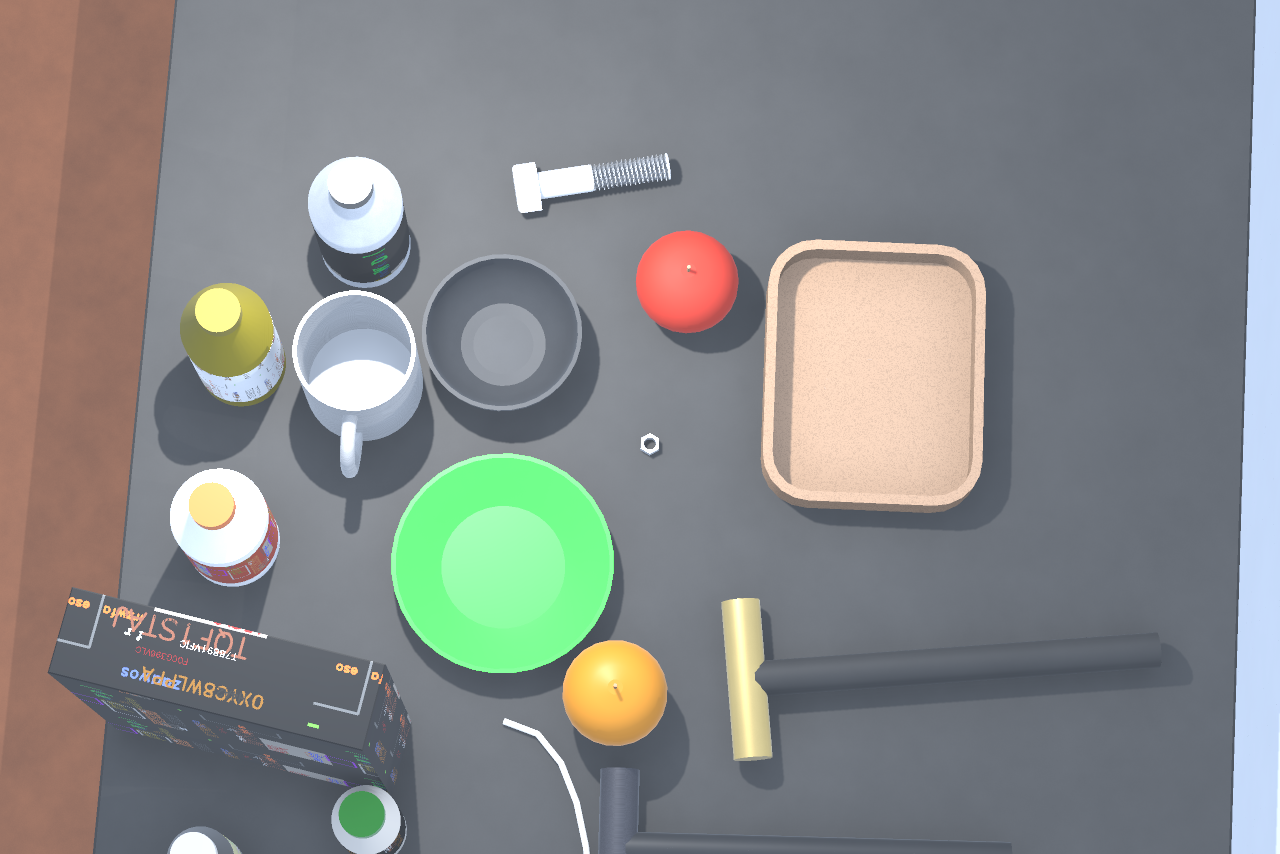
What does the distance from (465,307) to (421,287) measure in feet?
0.123

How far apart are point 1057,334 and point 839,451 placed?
179 mm

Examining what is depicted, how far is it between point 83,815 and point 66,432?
0.354 m

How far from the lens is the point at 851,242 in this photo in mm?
2389

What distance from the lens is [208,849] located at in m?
2.200

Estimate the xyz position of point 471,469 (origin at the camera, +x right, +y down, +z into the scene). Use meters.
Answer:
(-0.118, 0.030, 2.361)

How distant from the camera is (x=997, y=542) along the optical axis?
237.7cm

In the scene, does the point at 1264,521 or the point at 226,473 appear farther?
the point at 1264,521

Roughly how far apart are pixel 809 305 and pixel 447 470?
0.934 feet

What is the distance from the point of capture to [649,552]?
2372 mm

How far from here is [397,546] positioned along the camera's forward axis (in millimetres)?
2347

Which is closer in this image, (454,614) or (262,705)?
(262,705)

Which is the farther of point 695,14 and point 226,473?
point 695,14

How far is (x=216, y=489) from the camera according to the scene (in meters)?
2.231

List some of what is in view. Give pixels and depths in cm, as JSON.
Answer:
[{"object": "bottle", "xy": [225, 527], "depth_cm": 224.3}]

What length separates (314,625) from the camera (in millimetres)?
2358

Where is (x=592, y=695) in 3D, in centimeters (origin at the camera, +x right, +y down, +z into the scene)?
(-3.2, 18.2, 228.7)

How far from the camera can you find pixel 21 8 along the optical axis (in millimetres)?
3200
